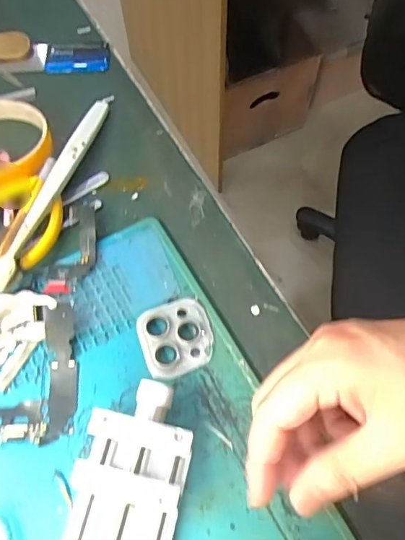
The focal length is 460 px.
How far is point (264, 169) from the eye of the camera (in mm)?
1285

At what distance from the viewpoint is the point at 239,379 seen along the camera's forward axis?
28.5cm

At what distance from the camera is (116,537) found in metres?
0.232

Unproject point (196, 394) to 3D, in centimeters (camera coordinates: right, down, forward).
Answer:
(-0.4, 7.8, 28.1)

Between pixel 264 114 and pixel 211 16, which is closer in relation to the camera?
pixel 211 16

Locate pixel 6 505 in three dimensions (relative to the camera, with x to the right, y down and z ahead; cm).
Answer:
(-11.0, 13.2, 25.2)

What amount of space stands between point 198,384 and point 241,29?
3.640 ft

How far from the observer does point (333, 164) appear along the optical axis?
1.297 metres

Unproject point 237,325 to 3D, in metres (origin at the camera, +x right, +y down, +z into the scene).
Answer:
(0.023, 0.038, 0.303)

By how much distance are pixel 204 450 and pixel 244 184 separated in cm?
106.3

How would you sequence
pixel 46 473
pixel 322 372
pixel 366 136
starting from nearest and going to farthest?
pixel 322 372
pixel 46 473
pixel 366 136

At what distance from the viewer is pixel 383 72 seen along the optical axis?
2.544 feet

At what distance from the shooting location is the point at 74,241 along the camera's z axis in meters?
0.328

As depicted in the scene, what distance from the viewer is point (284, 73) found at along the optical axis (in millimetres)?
1138

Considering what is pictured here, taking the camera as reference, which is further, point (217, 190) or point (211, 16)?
point (217, 190)

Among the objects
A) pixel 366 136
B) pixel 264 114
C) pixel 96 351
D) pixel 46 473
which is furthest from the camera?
pixel 264 114

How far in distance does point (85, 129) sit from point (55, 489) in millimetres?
257

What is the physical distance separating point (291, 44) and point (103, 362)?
4.054ft

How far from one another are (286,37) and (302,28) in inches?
2.03

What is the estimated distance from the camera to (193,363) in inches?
11.34

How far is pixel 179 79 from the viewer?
1.065 metres

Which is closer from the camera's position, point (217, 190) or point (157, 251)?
point (157, 251)

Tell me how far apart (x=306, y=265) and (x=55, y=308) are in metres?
0.914
